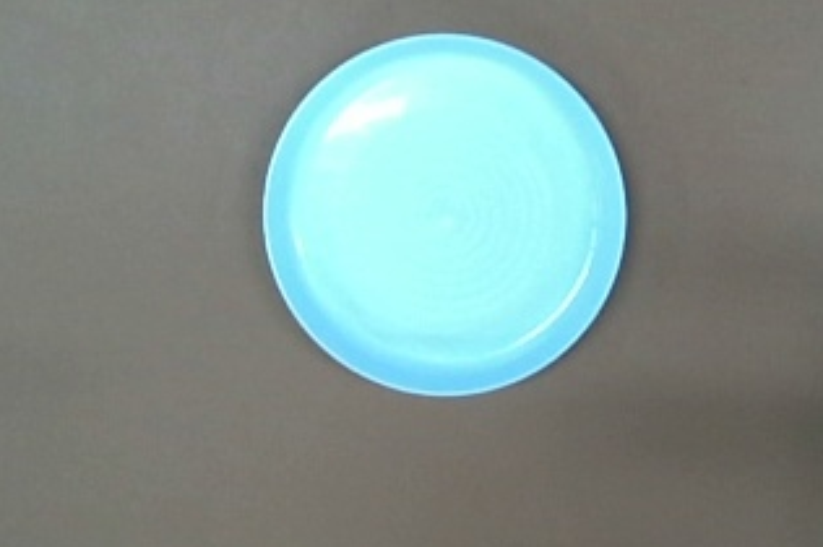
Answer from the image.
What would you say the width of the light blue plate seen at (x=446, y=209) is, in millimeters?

186 millimeters

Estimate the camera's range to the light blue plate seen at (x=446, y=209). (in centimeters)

53.2 centimeters

